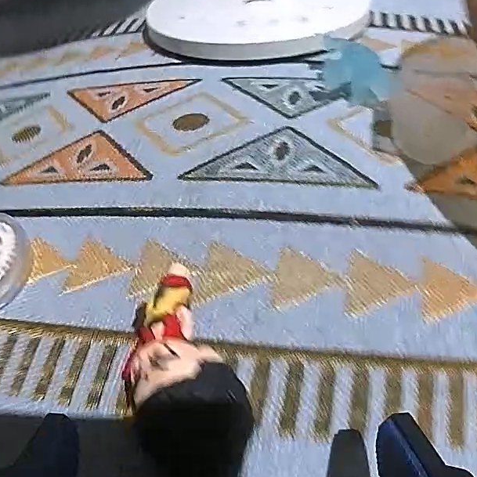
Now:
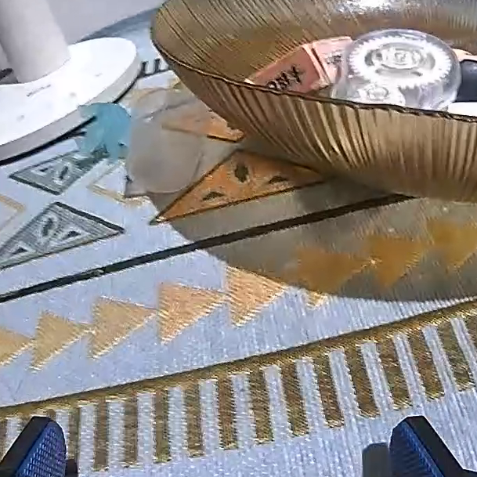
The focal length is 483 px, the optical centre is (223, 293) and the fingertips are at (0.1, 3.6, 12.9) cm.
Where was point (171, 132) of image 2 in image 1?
[416, 97]
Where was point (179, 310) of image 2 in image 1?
[443, 292]
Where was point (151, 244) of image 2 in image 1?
[410, 211]
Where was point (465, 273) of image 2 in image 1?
out of view
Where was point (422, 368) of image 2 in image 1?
out of view
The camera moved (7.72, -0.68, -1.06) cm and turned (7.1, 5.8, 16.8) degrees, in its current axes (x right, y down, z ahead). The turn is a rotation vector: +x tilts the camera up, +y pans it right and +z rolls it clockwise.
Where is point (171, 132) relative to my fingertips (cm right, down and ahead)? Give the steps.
Match in image 1: (416, 97)
Lens distortion: too large to triangulate
Depth ≈ 25.8 cm
Right of the camera ≈ -2.9 cm
Down from the camera ≈ -9.0 cm
Offset = (right, down, depth) - fingertips = (-2.9, -9.0, 25.8) - (0.1, 3.6, 12.9) = (-3.0, -12.6, 12.9) cm
Would the fingertips close on that exact spot? no
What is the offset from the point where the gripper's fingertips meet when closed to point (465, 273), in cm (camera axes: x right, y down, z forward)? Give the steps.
Match in image 1: out of view, so can't triangulate
Depth ≈ 15.6 cm
Right of the camera ≈ 8.6 cm
Down from the camera ≈ -0.7 cm
Offset = (right, down, depth) - fingertips = (8.6, -0.7, 15.6) - (0.1, 3.6, 12.9) = (8.5, -4.3, 2.7) cm
Would the fingertips close on that exact spot? no
